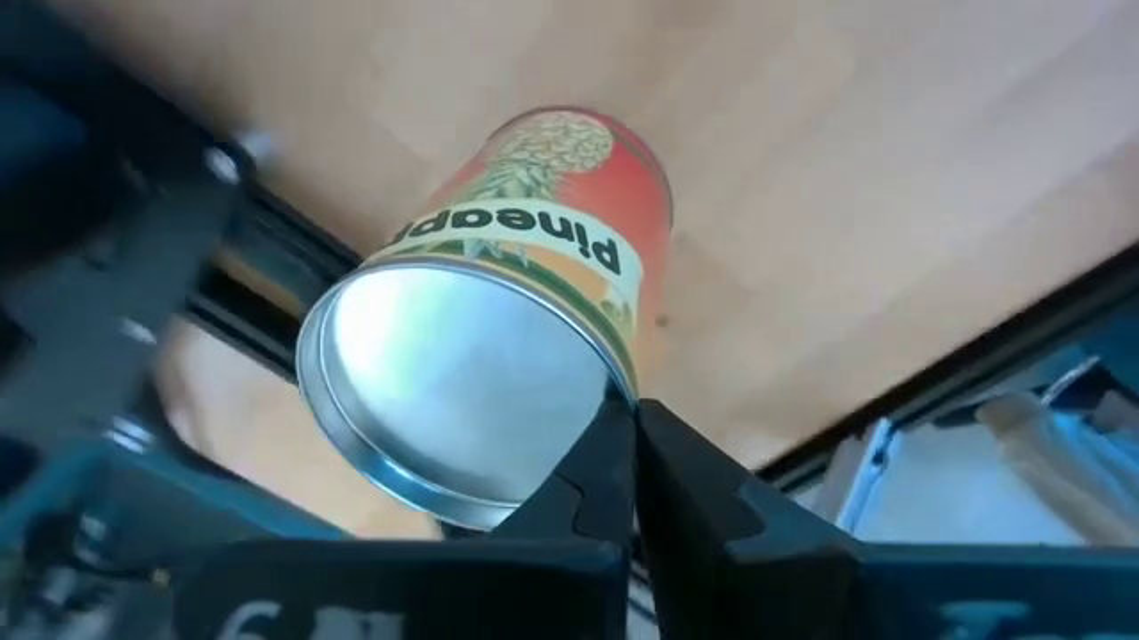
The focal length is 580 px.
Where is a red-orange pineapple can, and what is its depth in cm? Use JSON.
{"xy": [472, 338], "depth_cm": 12.0}
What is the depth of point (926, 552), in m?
0.035
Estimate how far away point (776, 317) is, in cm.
27.6
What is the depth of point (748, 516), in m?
0.063
